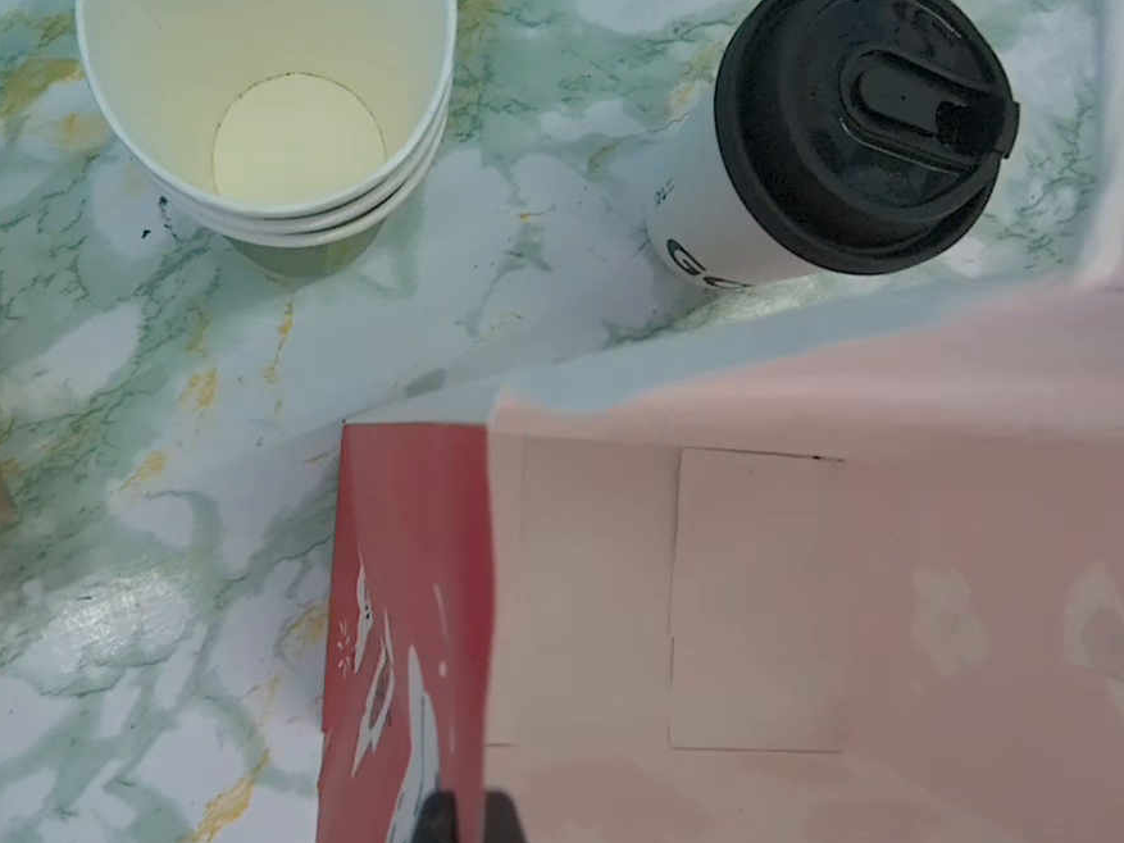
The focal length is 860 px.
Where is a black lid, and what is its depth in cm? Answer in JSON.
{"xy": [864, 101], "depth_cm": 24.4}
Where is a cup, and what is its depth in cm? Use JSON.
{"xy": [267, 0], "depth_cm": 25.9}
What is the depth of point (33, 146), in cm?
33.0
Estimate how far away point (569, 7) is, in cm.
36.7
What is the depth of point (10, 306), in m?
0.322
